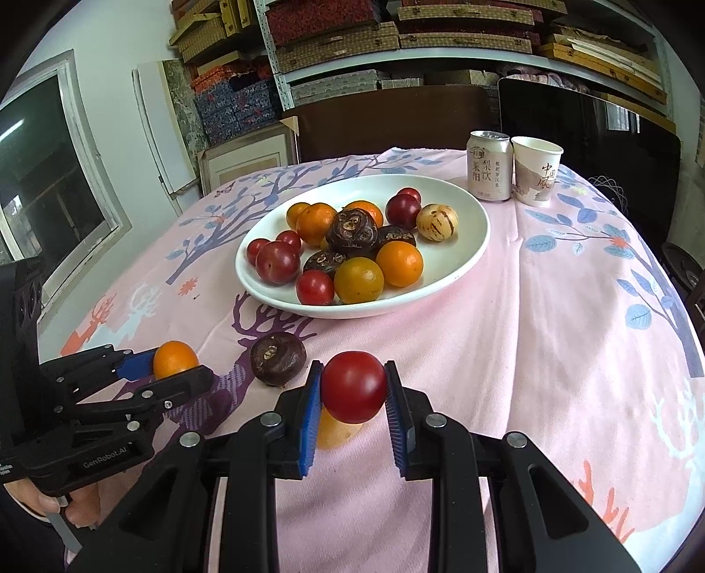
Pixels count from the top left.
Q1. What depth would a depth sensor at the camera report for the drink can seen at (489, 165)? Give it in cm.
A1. 27.8 cm

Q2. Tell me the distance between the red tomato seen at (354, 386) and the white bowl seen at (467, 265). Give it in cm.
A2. 12.6 cm

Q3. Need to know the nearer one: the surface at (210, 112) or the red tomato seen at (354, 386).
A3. the red tomato seen at (354, 386)

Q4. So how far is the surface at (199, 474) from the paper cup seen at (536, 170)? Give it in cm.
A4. 38.9 cm

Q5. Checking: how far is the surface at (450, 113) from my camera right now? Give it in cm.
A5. 82.0 cm

